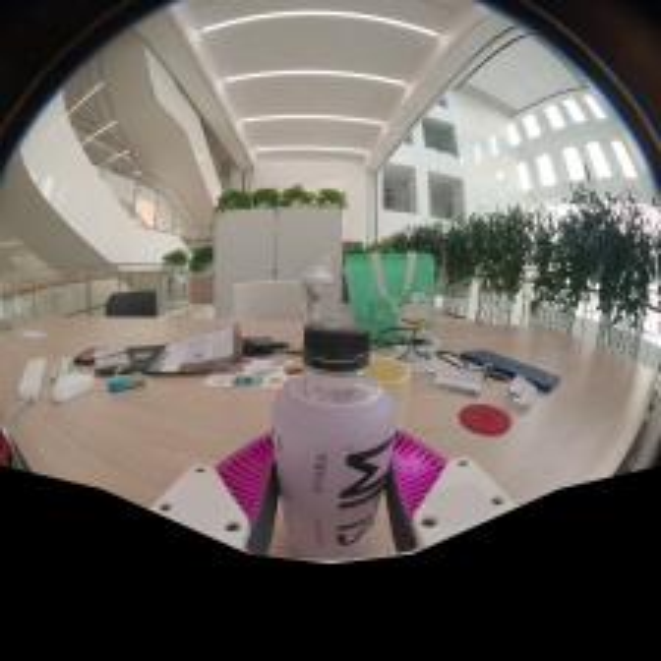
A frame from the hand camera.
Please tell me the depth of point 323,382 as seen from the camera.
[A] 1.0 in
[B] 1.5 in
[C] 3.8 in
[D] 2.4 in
[C]
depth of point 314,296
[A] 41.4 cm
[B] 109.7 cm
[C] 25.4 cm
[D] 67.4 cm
[D]
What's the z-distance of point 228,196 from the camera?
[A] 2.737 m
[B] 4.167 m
[A]
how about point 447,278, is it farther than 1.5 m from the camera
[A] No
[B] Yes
[B]
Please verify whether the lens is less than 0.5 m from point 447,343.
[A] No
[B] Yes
[A]
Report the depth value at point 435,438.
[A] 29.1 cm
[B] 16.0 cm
[A]
